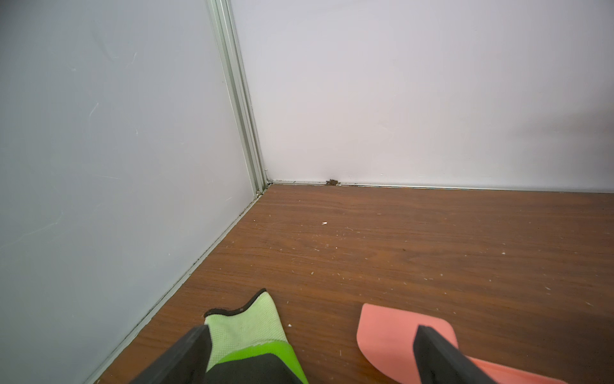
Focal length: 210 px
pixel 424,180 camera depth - 463 millimeters.
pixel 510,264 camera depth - 262 millimeters.
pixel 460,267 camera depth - 266 millimeters.
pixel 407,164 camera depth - 465 millimeters.
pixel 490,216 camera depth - 340 millimeters.
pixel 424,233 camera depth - 323 millimeters.
